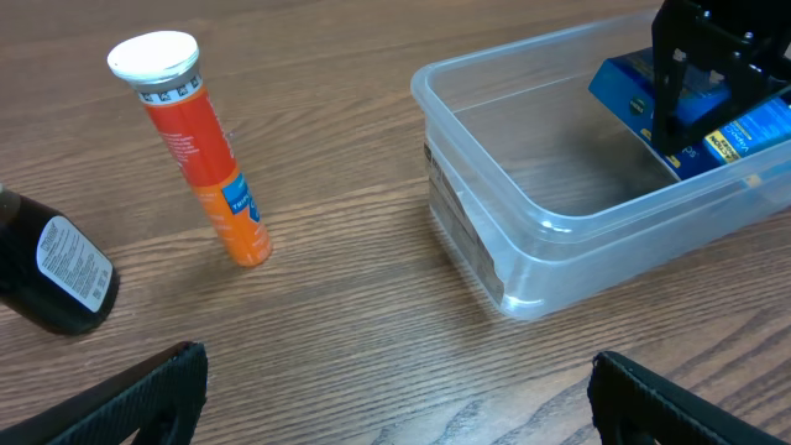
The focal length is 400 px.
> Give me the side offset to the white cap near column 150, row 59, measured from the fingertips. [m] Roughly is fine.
Left: 0.10 m
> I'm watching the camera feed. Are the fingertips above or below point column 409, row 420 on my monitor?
Above
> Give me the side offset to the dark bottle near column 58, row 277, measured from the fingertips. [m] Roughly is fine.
Left: 0.17 m
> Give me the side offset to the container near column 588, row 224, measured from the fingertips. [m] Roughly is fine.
Right: 0.08 m
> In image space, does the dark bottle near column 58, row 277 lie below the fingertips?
No
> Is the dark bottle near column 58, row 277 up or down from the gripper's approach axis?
Down
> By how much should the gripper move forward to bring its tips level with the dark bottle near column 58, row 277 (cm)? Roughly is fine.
10 cm
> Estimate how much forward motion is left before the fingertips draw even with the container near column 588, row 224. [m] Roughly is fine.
0.07 m
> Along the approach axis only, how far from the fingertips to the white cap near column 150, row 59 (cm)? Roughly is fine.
10 cm
